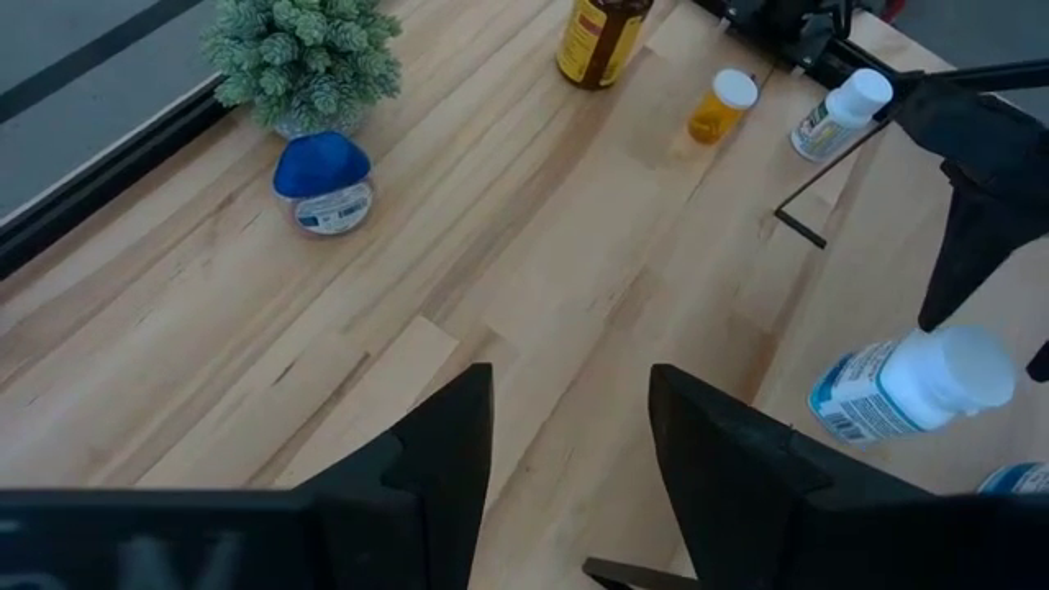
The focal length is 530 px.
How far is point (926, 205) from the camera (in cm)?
39.9
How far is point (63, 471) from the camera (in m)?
0.352
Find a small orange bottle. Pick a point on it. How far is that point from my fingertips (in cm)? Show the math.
Where the fingertips would meet: at (577, 392), depth ≈ 11.0 cm
Small orange bottle: at (718, 108), depth ≈ 53.4 cm
Forward = object depth − fingertip depth = 53.4 − 11.0 = 42.4 cm
Right of the fingertips ≈ 18.2 cm
Down from the fingertips ≈ -21.2 cm
Straight-line distance = √(forward² + right² + down²) = √(42.4² + 18.2² + (-21.2)²) = 50.8 cm
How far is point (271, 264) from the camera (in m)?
0.432
